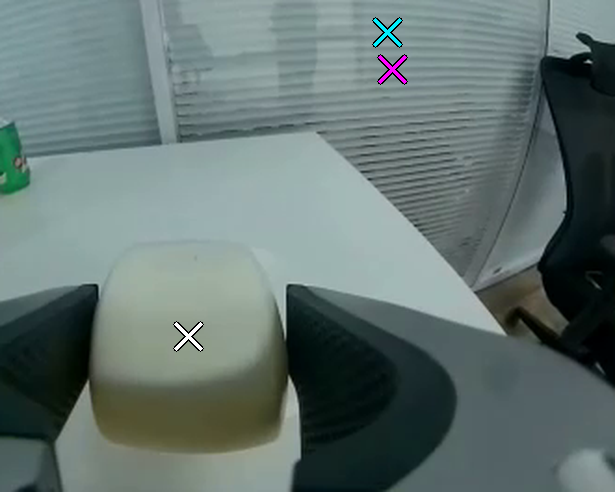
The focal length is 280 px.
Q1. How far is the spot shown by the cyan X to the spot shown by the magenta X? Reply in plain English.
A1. The actual distance between the spot shown by the cyan X and the spot shown by the magenta X is close to 7.9 centimeters.

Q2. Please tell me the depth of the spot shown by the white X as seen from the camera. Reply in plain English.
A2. The spot shown by the white X has a depth from the camera of 5.8 centimeters.

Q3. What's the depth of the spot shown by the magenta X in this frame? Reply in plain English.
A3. The spot shown by the magenta X has a depth from the camera of 54.0 centimeters.

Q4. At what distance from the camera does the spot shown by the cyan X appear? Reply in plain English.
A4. Relative to the camera, the spot shown by the cyan X sits at a depth of 48.4 centimeters.

